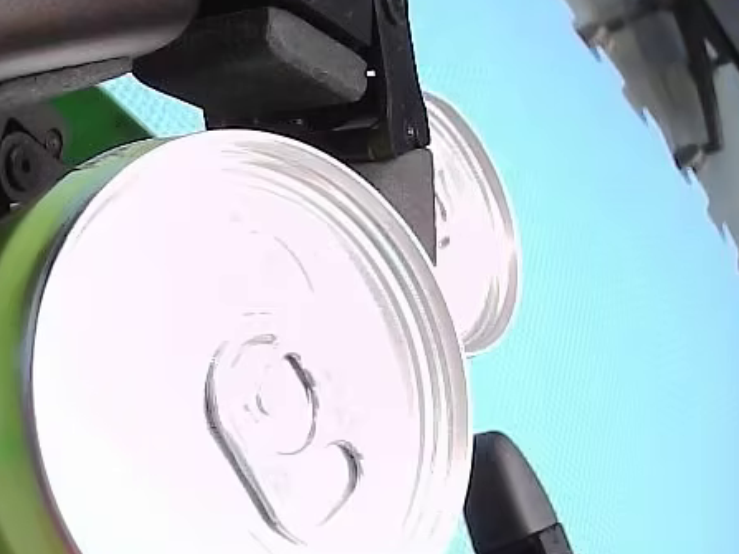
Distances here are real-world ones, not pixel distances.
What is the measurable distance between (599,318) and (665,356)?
0.268 ft

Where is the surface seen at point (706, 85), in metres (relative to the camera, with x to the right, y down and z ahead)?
(0.660, -0.382, 2.042)

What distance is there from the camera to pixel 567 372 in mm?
532

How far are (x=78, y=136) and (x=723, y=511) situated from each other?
502 millimetres

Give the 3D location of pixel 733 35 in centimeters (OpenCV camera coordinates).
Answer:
(88.6, -59.6, 248.4)

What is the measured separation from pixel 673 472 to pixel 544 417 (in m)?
0.144

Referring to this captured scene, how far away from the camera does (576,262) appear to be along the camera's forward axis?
57.0cm

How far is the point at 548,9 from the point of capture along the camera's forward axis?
637 mm

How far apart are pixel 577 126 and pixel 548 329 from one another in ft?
0.478

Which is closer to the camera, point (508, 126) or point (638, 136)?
point (508, 126)

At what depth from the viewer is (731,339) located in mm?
727

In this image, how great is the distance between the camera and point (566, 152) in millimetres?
595

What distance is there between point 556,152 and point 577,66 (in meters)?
0.086

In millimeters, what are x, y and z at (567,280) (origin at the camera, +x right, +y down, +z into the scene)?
(100, 1, 556)

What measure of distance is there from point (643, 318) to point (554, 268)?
102mm

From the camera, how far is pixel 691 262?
27.59 inches

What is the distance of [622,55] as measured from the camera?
2.015 meters

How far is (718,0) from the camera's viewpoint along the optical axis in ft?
7.950

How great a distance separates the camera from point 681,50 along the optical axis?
2.280 meters
